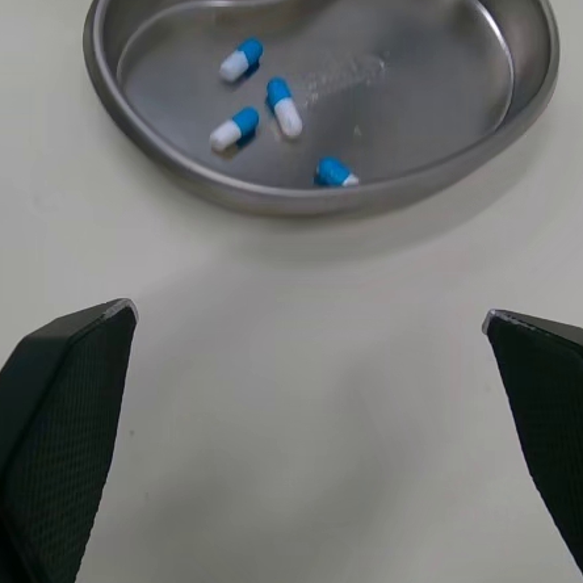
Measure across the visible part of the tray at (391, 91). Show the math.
True size ≈ 15.3 cm
Endpoints: (97, 91), (552, 91)
Apparent size = 552 − 97 = 455 px
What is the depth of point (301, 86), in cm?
18.9
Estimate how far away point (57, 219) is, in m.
0.156
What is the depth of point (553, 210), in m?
0.186
